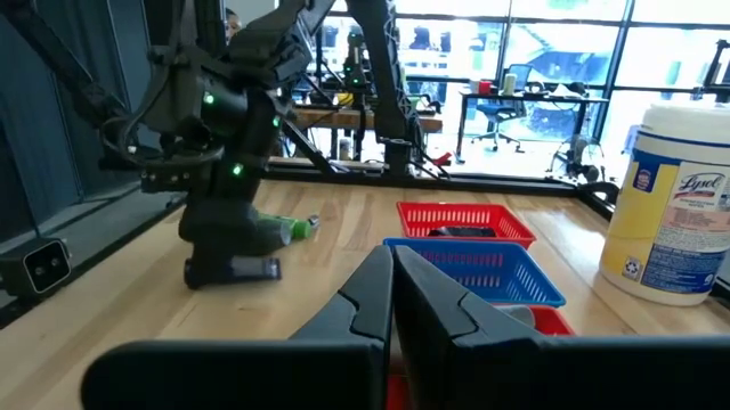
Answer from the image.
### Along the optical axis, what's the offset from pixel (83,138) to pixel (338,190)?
-1.81 meters

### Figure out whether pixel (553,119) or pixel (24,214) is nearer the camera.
pixel (24,214)

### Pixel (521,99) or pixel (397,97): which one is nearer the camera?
pixel (397,97)

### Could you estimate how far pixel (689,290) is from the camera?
0.40 meters

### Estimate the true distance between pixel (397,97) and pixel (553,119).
3.61 meters

